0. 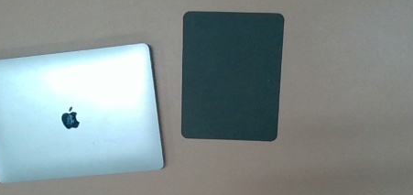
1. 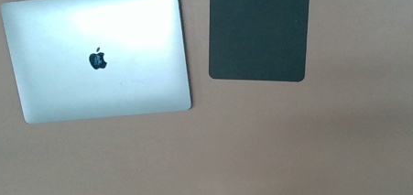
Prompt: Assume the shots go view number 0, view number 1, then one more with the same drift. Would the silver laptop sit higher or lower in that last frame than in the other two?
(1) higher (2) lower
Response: (1) higher

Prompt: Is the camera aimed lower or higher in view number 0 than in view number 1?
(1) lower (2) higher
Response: (2) higher

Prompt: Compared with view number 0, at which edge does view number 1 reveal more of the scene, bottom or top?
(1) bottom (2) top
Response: (1) bottom

